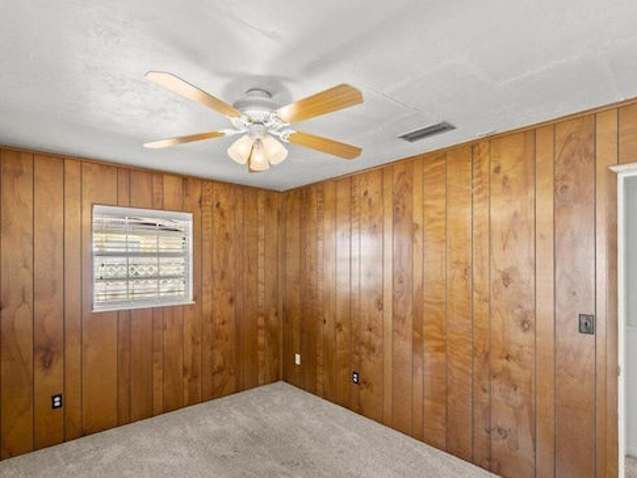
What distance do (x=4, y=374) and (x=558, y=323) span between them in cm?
399

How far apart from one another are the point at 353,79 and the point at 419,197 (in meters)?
1.58

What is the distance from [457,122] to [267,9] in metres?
1.56

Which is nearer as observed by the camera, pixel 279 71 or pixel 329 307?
pixel 279 71

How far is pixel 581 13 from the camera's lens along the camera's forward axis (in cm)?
139

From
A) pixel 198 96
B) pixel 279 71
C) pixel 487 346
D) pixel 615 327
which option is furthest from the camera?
pixel 487 346

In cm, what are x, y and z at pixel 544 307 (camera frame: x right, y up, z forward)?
(146, -45, 243)

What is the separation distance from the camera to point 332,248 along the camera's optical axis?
3.94m

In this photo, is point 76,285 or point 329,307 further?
point 329,307

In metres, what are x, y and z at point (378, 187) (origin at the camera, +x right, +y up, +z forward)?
(0.56, 0.48, 3.51)

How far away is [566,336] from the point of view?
233 cm

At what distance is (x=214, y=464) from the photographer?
8.64 ft

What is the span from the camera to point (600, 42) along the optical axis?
1.58 metres

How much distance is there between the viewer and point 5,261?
2.73 meters

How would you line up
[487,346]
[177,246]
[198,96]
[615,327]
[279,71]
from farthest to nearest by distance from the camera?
[177,246] → [487,346] → [615,327] → [279,71] → [198,96]

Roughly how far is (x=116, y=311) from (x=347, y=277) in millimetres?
2242

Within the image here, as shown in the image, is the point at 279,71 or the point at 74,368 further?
the point at 74,368

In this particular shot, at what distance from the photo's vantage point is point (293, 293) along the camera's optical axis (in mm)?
4398

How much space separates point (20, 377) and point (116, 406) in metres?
0.82

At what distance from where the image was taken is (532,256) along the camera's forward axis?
250 cm

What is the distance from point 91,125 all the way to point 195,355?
96.6 inches

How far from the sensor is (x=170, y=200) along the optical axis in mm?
3662

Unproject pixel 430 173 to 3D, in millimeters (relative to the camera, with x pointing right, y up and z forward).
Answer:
(915, 532, 3103)
